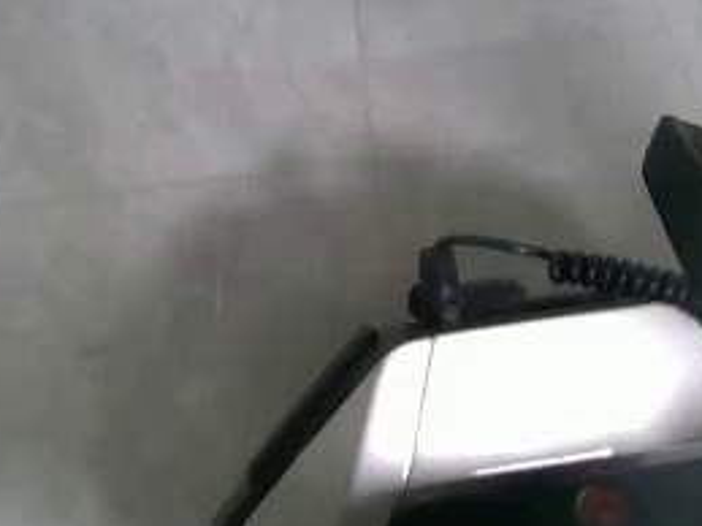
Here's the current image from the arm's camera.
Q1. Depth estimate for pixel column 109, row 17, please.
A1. 29 in or so.

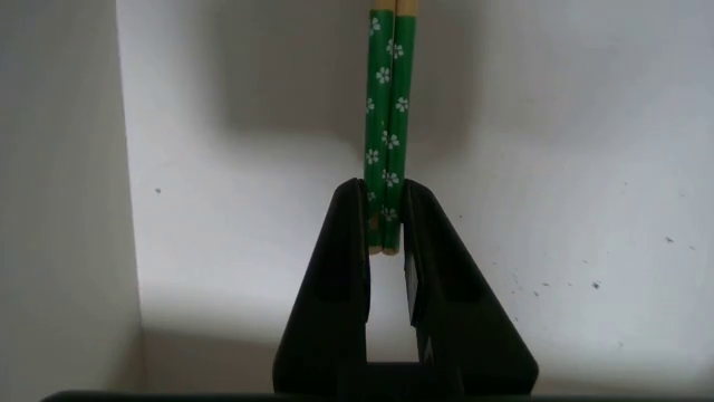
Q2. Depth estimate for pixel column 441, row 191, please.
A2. 7 in or so.

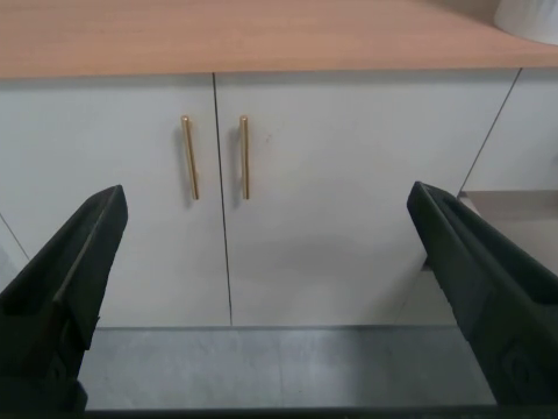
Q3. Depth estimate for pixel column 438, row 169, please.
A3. 26 in or so.

